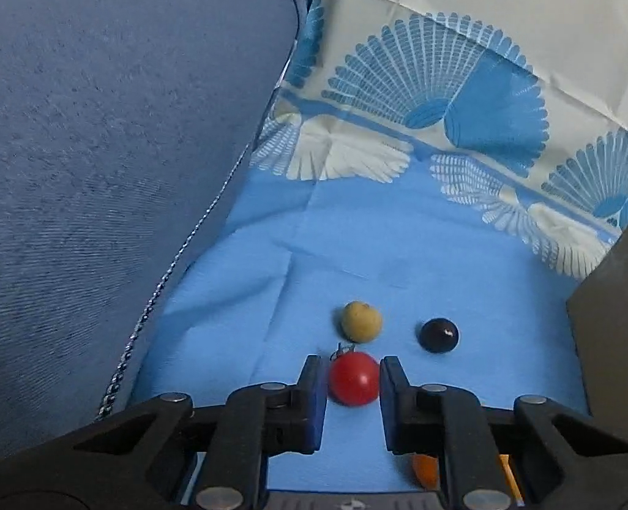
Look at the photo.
Q1. Report the depth value at the patterned cloth at (491, 32). (Unit: inches)
A1. 17.6 in

Q2. Report the depth value at the blue cushion at (63, 185). (Unit: inches)
A2. 4.8 in

Q3. Report the depth value at the blue cloth at (259, 277). (Unit: inches)
A3. 12.3 in

Q4. Report the depth value at the yellowish fruit at (361, 321). (Unit: inches)
A4. 11.3 in

Q5. Report the depth value at the red tomato at (352, 379). (Unit: inches)
A5. 9.7 in

Q6. Report the depth value at the dark plum at (437, 335). (Unit: inches)
A6. 11.9 in

